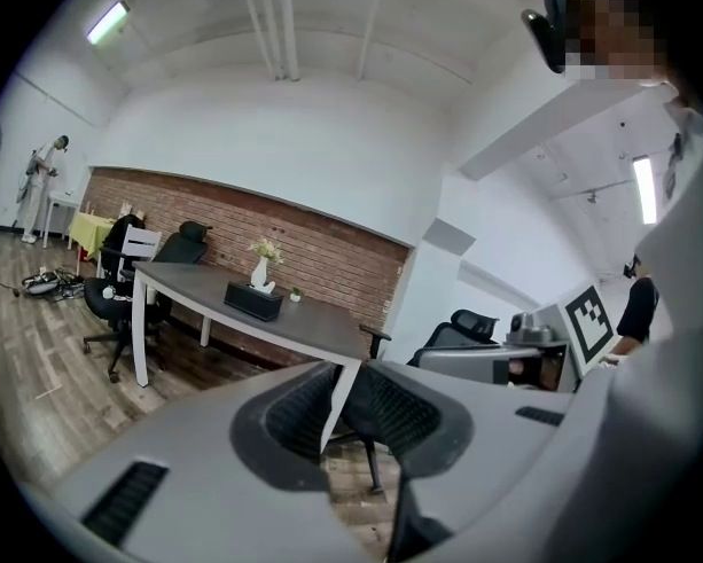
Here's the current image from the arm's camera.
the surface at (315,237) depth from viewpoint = 1.37 m.
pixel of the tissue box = (254,300)
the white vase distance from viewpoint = 1.15 m.
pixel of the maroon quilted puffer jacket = Not found.
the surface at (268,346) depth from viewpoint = 1.34 m.
